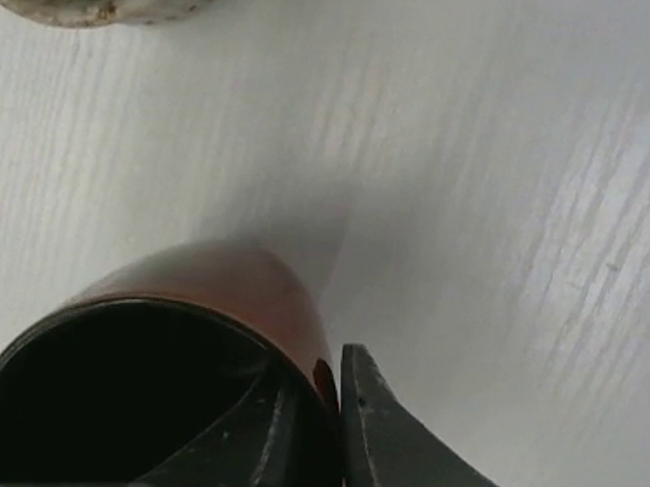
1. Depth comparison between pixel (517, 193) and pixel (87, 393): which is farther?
pixel (517, 193)
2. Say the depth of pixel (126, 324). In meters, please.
0.167
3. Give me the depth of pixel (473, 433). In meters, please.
0.201
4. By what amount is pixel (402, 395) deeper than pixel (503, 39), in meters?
0.027
